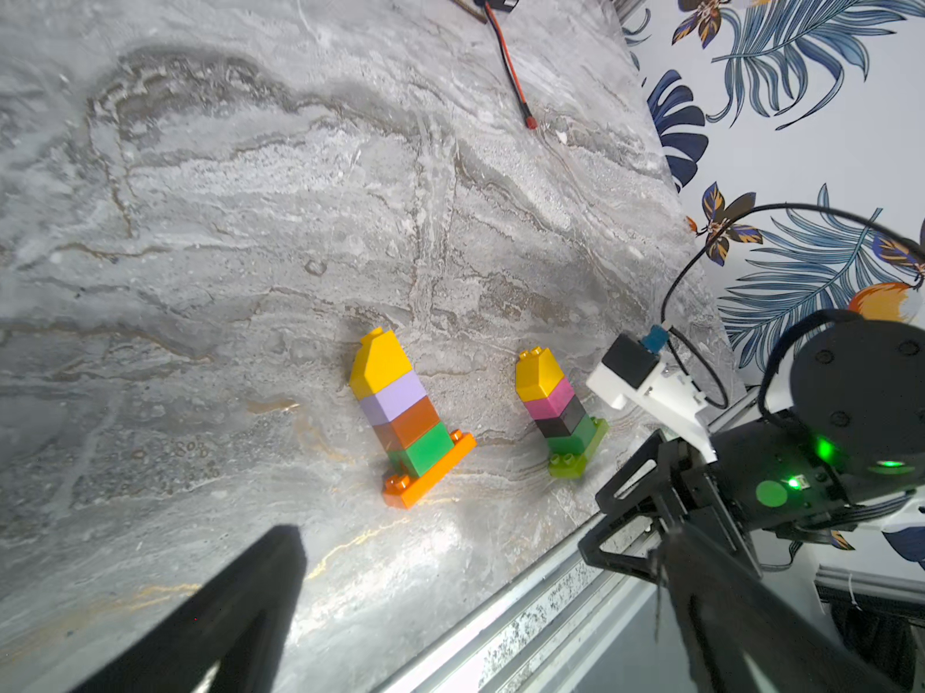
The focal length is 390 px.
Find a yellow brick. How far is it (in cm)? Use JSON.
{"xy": [383, 362], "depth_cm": 25.3}
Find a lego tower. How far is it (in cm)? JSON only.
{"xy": [425, 451], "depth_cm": 25.5}
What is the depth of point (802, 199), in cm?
62.0
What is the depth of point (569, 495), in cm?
35.7
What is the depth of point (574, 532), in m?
0.351
